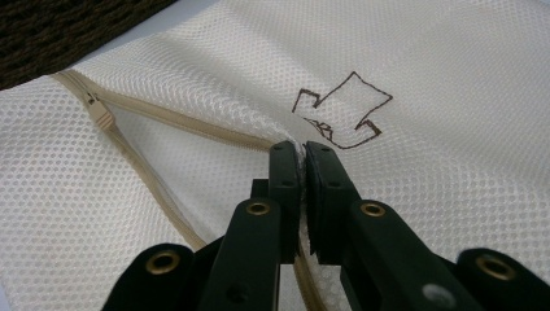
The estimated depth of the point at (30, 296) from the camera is 13.0 centimeters.
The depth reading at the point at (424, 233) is 12.5 centimeters.
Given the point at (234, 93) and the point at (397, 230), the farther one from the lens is the point at (234, 93).
